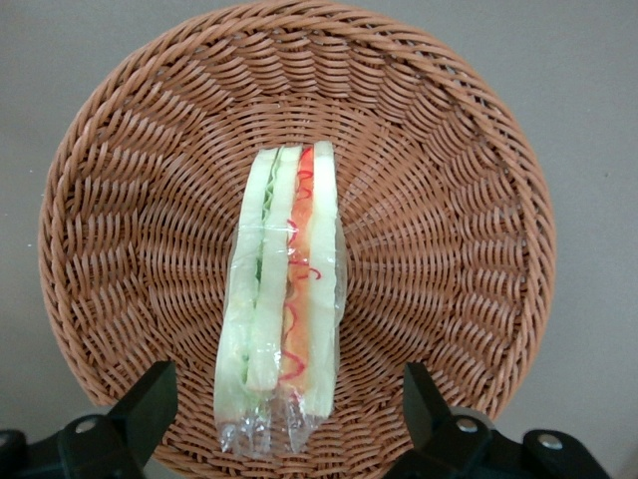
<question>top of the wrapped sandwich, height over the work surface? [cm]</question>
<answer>It reaches 13.6 centimeters.</answer>
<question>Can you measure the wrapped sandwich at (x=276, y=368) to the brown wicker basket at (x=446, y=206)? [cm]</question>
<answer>They're about 15.9 centimeters apart.</answer>
